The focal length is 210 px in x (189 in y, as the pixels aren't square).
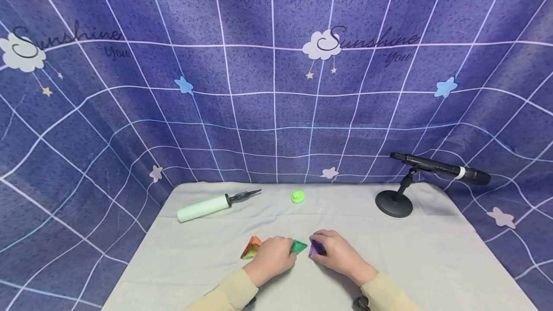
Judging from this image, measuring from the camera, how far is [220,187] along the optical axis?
0.799 metres

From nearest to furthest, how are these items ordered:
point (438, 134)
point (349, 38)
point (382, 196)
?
point (349, 38), point (438, 134), point (382, 196)

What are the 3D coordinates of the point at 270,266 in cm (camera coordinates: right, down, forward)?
(-2.5, 27.1, 45.3)

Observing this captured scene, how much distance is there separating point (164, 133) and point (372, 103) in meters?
0.602

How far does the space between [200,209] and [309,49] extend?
598mm

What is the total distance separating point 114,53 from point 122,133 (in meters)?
0.226

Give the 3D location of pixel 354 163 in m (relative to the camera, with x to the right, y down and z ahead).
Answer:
(0.234, 0.029, 0.665)

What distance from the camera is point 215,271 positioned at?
0.543 meters

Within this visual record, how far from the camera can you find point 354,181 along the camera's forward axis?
2.472 ft

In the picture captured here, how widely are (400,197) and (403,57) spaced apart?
47.4 centimetres

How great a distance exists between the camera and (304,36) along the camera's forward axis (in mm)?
394

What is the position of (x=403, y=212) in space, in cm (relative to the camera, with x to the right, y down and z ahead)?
(39.6, 20.6, 67.0)

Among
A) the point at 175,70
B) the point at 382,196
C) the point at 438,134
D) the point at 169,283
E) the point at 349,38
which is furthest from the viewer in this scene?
the point at 382,196

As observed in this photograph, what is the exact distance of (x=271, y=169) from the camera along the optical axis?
702 mm

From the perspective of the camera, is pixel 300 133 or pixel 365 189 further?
pixel 365 189

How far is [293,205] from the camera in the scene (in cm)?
71.1

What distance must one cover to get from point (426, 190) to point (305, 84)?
2.074ft

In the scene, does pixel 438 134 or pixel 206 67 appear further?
pixel 438 134

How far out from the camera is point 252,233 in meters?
0.626

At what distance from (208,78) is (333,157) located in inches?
17.15

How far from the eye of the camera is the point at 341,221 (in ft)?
2.146

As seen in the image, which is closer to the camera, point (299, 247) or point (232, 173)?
point (299, 247)

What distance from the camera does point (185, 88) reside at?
497mm
